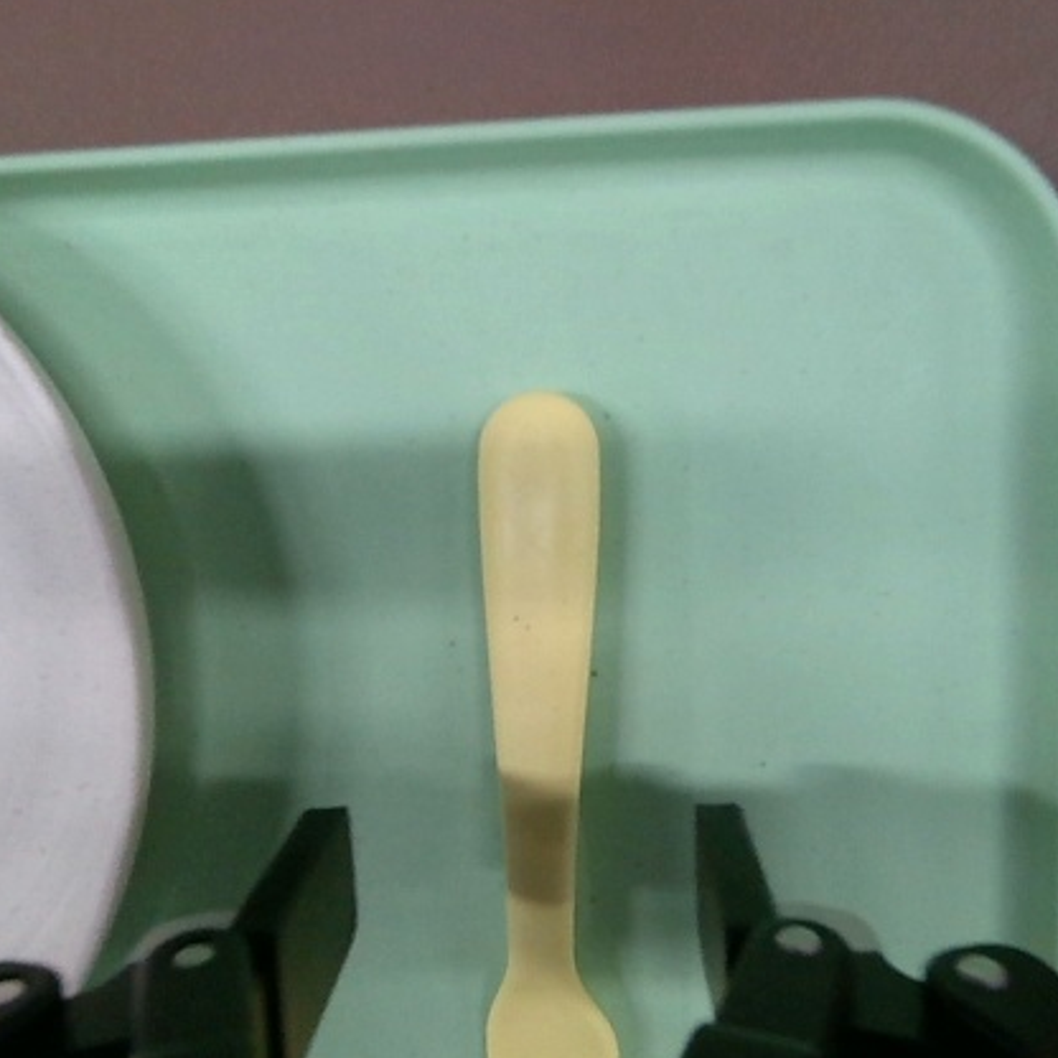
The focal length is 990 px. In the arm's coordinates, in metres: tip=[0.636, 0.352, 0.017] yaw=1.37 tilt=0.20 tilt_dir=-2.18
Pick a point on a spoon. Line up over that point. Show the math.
Spoon: at (550, 1041)
Going straight down, the gripper lands at: (531, 843)
Error right in the picture ≈ 0.002 m
Error up in the picture ≈ -0.037 m
Picture right, in the arm's axes = (cos(yaw), sin(yaw)) = (cos(1.37), sin(1.37)) = (0.199, 0.980)
Picture up, in the arm's axes = (-sin(yaw), cos(yaw)) = (-0.980, 0.199)
Move = error right * picture right + error up * picture up = 0.002 * (0.199, 0.980) + (-0.037) * (-0.980, 0.199) = (0.037, -0.005) m
Target = tip + move = (0.636, 0.352) + (0.037, -0.005) = (0.673, 0.347) m
Distance to move = sqrt(0.037^2 + (-0.005)^2) = 0.037 m
Lined up before the move (within 0.02 m)? 0.037 >= 0.02, so no
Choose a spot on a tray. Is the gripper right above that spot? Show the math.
Tray: at (817, 314)
Going straight down, the gripper lands at: (531, 843)
Error right in the picture ≈ 0.049 m
Error up in the picture ≈ 0.090 m
Picture right, in the arm's axes = (cos(yaw), sin(yaw)) = (cos(1.37), sin(1.37)) = (0.199, 0.980)
Picture up, in the arm's axes = (-sin(yaw), cos(yaw)) = (-0.980, 0.199)
Move = error right * picture right + error up * picture up = 0.049 * (0.199, 0.980) + 0.090 * (-0.980, 0.199) = (-0.078, 0.066) m
Target = tip + move = (0.636, 0.352) + (-0.078, 0.066) = (0.558, 0.418) m
Distance to move = sqrt((-0.078)^2 + 0.066^2) = 0.102 m
Lined up (within 0.02 m)? 0.102 >= 0.02, so no
